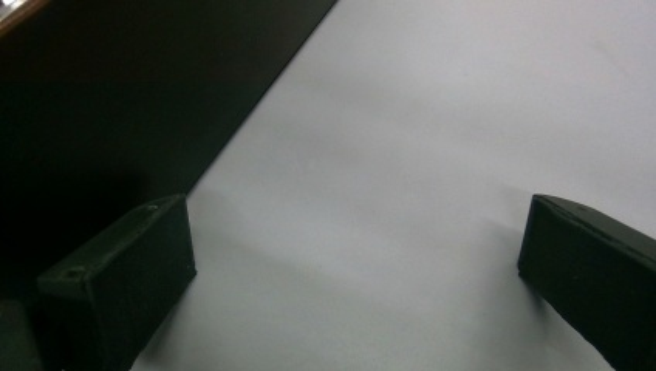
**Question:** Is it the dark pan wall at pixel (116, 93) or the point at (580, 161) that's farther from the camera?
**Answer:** The point at (580, 161).

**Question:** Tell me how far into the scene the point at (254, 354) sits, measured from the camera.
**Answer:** 10.3 cm.

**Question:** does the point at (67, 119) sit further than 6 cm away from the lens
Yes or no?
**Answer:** Yes.

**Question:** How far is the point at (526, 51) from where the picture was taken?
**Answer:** 15.5 cm.

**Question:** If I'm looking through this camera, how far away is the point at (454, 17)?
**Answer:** 16.6 cm.

